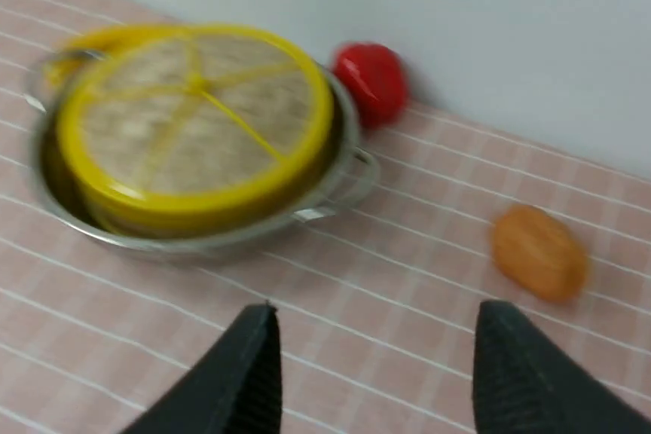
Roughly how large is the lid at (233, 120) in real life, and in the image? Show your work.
Physical span ≈ 23.3 cm
Edges: (59, 120), (330, 120)
Apparent span = 330 - 59 = 271 px
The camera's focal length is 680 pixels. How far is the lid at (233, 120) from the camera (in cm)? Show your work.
Distance = focal length × physical span / apparent span = 680 × 23.3 / 271 = 58.5 cm
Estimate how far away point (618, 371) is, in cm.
54.1
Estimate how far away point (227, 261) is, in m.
0.585
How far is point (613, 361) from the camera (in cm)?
54.7
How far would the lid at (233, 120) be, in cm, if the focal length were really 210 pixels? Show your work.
Distance = focal length × physical span / apparent span = 210 × 23.3 / 271 = 18.1 cm
